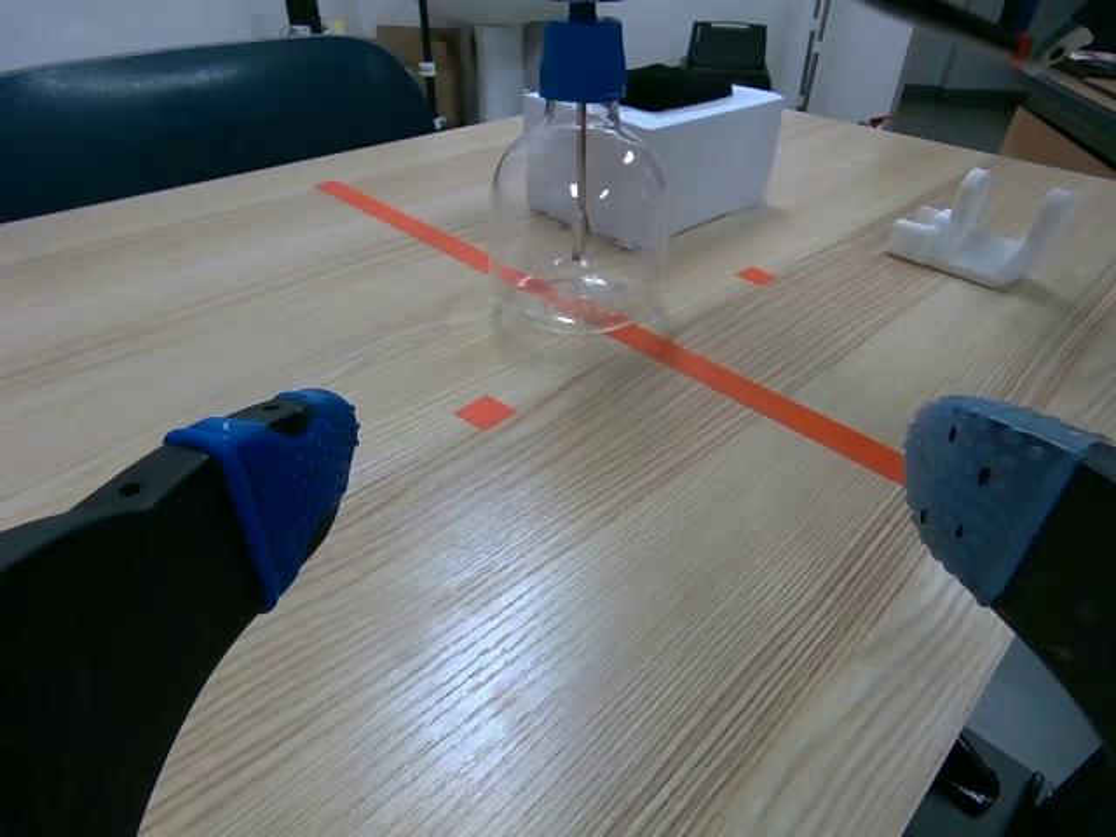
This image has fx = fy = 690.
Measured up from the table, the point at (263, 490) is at 12 cm.
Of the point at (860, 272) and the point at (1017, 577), the point at (860, 272) is lower.
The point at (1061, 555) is 12 cm above the table.
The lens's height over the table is 18 cm.
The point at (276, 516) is 11 cm above the table.
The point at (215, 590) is 11 cm above the table.
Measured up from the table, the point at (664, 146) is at 6 cm.
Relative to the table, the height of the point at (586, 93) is 11 cm.
